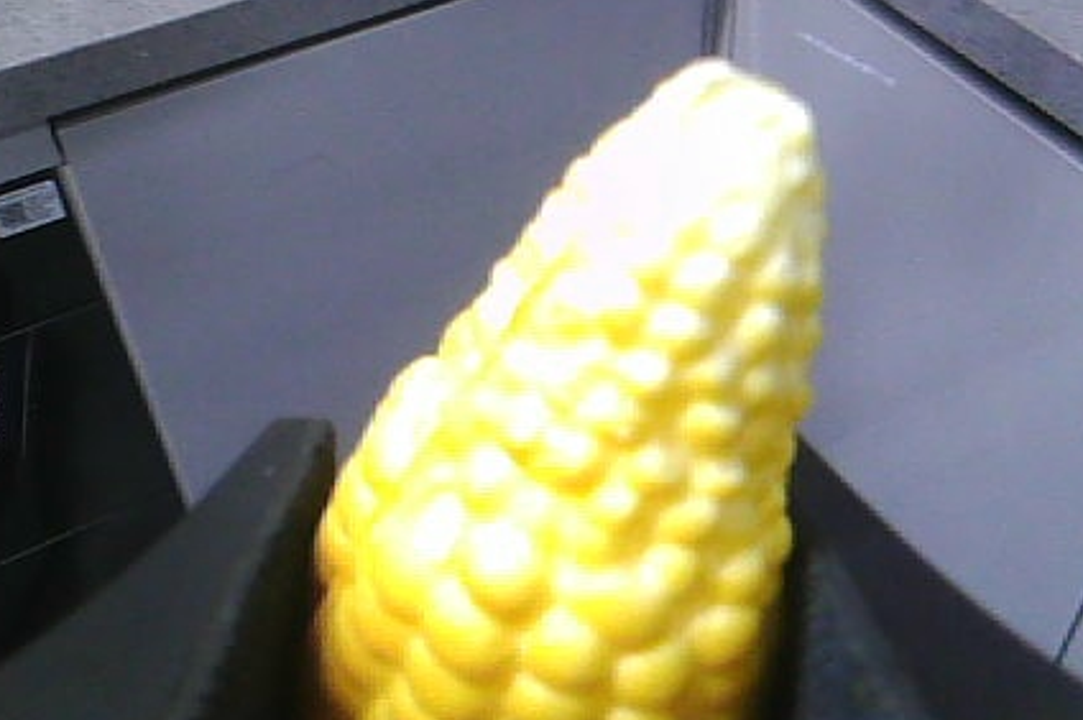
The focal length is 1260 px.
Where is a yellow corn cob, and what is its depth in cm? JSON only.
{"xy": [555, 542], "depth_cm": 8.4}
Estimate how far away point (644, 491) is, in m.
0.085
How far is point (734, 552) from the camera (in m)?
0.087
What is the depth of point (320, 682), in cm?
9.5
